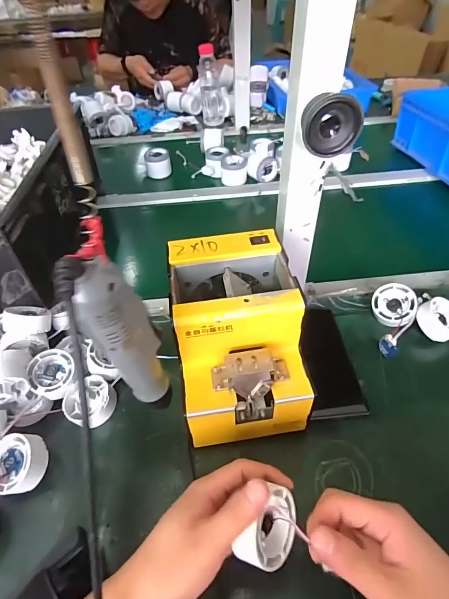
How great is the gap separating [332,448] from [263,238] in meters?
0.236

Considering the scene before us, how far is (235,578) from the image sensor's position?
301 millimetres

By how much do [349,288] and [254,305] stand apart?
25.9 cm

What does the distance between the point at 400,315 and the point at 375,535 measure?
29.6 cm

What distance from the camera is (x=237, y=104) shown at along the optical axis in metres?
0.967

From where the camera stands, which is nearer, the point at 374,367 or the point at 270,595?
the point at 270,595

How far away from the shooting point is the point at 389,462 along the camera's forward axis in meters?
0.366

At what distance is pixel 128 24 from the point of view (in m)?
1.319

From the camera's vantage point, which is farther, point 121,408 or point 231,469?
point 121,408

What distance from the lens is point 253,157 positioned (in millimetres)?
799

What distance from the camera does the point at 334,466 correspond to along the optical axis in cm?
36.1

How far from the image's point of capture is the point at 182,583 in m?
0.228

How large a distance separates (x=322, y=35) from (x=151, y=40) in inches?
52.01

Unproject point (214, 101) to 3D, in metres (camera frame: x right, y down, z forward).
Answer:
(-0.029, -0.569, 1.016)

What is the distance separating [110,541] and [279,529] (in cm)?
15.9

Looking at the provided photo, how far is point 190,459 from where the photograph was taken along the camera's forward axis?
0.371 m

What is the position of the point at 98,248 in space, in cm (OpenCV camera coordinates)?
(-7.1, -2.9, 19.9)

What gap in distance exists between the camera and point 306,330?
1.641 ft

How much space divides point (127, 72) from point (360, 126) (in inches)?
52.49

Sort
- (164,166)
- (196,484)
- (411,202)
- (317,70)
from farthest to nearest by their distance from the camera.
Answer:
(164,166) > (411,202) > (317,70) > (196,484)

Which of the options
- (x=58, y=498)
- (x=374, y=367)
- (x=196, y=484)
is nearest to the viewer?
(x=196, y=484)

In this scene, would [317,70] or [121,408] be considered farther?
[121,408]

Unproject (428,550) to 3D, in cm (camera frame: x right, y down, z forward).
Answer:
(13.7, 16.8, 23.7)
